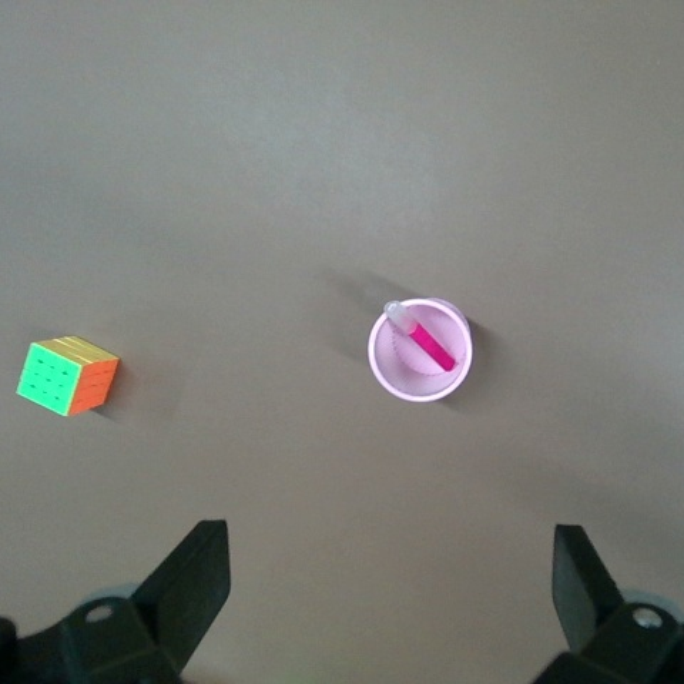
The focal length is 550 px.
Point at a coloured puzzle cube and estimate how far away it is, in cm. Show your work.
Location: (67, 375)
Endpoints: (53, 410), (81, 339)
Size in pixels = √((81 − 53)² + (410 − 339)²) = 76 px
True size ≈ 8.3 cm
Distance = focal length × true size ÷ size in pixels = 550 × 8.3 ÷ 76 = 60.1 cm
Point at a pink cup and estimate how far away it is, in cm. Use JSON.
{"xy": [392, 378], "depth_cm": 50.9}
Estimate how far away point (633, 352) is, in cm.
55.2
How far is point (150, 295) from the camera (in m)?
0.60
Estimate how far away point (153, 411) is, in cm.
61.9
